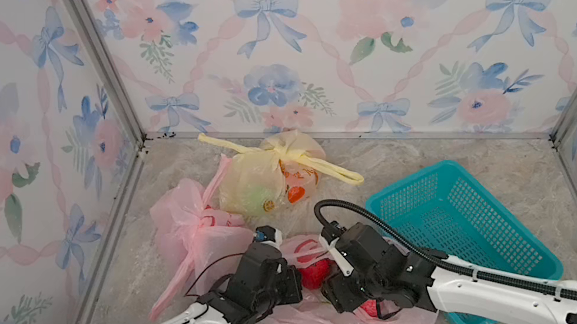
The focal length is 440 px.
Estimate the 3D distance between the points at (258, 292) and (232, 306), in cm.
4.6
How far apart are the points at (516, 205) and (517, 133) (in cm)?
28.1
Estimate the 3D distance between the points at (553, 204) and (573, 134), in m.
0.259
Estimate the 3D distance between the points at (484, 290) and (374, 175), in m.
0.632
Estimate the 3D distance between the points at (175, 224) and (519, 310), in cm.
63.4
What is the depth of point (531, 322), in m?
0.503
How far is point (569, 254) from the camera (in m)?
1.003
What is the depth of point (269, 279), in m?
0.712
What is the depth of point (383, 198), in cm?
99.1
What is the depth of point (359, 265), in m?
0.667
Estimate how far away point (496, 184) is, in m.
1.140
